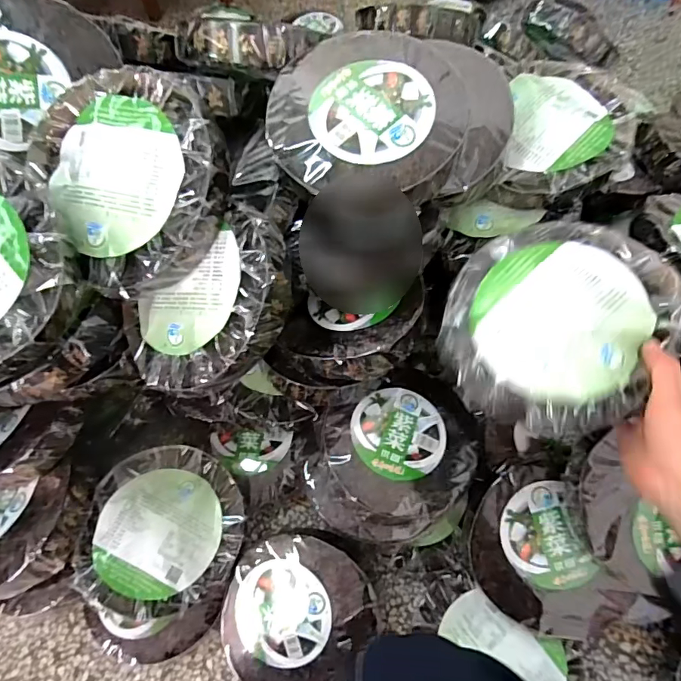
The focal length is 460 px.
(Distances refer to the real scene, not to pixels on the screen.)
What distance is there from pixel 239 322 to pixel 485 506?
1.249 feet

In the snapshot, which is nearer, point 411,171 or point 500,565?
point 411,171

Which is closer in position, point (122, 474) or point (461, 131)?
point (461, 131)

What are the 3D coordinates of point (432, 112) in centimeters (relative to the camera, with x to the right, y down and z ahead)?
(8.9, -22.0, 44.6)

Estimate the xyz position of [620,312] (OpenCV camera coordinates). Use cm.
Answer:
(24.7, -2.5, 40.9)

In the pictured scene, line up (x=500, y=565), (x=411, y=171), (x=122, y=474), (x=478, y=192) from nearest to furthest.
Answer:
(x=411, y=171)
(x=478, y=192)
(x=500, y=565)
(x=122, y=474)

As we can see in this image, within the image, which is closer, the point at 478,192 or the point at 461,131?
the point at 461,131

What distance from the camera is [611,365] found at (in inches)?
15.86

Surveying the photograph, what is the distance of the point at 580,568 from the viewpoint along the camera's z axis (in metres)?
0.547

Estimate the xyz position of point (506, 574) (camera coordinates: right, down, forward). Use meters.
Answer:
(0.200, 0.281, 0.556)

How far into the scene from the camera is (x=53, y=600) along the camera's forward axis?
57.8 cm

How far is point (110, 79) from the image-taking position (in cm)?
44.5

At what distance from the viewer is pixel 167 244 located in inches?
16.83

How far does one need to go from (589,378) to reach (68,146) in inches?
21.41

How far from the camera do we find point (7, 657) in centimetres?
62.0

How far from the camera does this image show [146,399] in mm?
668

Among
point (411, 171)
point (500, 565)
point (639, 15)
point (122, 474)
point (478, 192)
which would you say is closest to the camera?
point (411, 171)

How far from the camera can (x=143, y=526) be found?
1.897ft

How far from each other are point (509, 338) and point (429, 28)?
534mm

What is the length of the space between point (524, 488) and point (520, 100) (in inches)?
18.81

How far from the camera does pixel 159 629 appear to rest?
585mm

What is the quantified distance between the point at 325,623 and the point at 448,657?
1.106 feet

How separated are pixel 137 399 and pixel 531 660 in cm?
60.6
